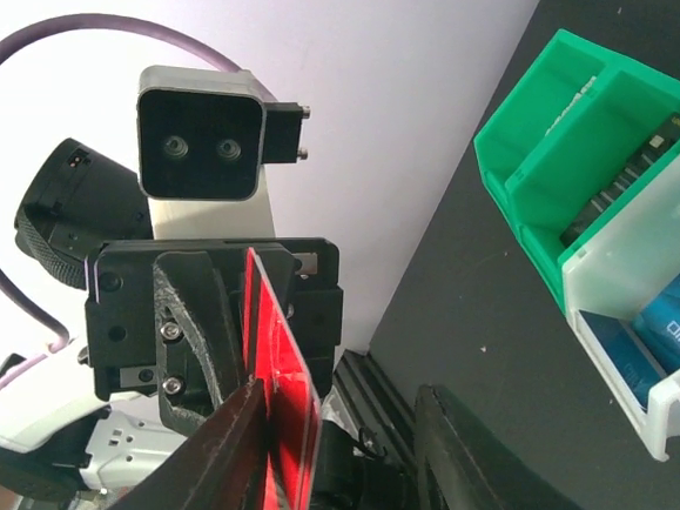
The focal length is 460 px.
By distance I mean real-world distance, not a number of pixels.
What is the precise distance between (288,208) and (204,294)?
59.5 centimetres

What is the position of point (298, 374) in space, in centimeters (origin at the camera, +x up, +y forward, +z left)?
(-2.1, 8.0, 0.7)

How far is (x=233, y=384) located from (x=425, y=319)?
53.3 cm

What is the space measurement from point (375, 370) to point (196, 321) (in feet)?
1.97

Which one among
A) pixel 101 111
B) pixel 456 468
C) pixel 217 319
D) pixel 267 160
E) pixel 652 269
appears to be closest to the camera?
pixel 456 468

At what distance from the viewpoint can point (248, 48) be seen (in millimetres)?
664

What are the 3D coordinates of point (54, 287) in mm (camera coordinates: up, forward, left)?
(-48, 668, 425)

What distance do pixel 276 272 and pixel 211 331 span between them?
0.120 feet

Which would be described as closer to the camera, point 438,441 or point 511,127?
point 438,441

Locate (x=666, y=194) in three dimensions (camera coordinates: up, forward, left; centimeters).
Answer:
(3.9, 29.9, -21.1)

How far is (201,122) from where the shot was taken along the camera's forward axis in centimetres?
15.2

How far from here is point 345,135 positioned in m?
0.73

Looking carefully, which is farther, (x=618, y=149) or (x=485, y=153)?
(x=485, y=153)

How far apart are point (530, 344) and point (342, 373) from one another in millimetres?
378

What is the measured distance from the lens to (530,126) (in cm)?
51.9

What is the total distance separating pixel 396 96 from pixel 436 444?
71.9 centimetres

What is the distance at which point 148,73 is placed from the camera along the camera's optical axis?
149mm

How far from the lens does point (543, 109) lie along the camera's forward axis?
0.51 m

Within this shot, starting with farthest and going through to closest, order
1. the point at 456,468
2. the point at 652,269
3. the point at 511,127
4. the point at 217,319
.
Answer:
the point at 511,127 → the point at 652,269 → the point at 217,319 → the point at 456,468

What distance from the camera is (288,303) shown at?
0.15 meters

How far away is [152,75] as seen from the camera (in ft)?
0.48

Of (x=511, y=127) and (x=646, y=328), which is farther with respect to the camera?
(x=511, y=127)

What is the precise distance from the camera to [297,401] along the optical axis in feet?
0.27
